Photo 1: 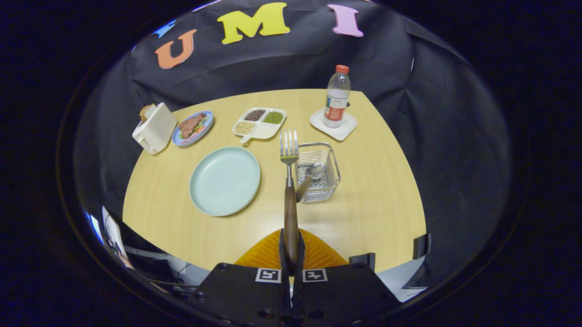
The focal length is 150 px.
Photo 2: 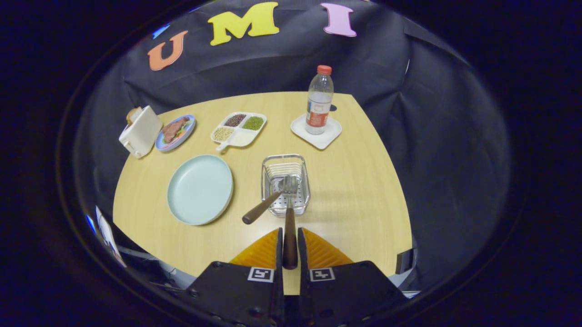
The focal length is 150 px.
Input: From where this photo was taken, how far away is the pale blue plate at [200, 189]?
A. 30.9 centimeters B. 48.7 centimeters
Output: A.
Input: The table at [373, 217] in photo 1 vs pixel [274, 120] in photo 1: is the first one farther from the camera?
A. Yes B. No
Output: B.
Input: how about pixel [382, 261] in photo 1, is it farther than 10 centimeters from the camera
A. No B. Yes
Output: B.
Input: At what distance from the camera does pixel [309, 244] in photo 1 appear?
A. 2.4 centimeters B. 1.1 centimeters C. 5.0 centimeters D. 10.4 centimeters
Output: D.
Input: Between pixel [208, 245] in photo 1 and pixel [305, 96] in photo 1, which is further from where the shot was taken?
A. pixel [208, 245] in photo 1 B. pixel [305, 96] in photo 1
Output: B.
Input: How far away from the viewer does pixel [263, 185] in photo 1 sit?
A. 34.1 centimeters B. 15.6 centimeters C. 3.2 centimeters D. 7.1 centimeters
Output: A.
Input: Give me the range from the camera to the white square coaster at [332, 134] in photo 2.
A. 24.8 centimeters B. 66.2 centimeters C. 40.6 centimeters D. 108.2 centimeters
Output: C.
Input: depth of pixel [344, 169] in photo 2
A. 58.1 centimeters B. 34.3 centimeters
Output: B.
